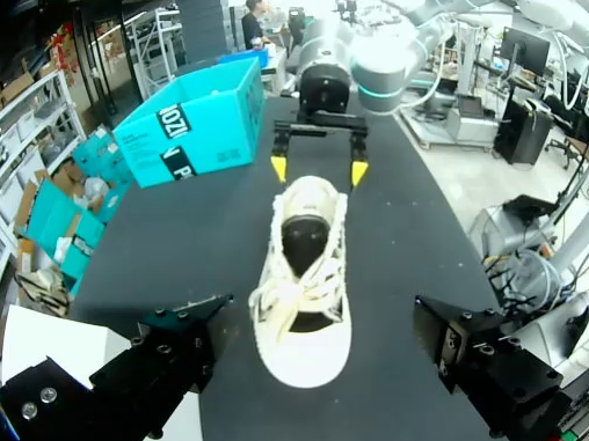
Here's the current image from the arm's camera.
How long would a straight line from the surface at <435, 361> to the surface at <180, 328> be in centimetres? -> 9.3 cm.
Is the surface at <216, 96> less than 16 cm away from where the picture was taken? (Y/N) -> N.
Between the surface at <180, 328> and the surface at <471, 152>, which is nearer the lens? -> The surface at <180, 328>.
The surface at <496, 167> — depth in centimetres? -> 145.0 cm.
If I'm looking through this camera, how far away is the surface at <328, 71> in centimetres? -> 27.4 cm.
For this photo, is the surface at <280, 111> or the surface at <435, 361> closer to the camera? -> The surface at <435, 361>.
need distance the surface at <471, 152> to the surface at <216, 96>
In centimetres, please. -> 205.9 cm.
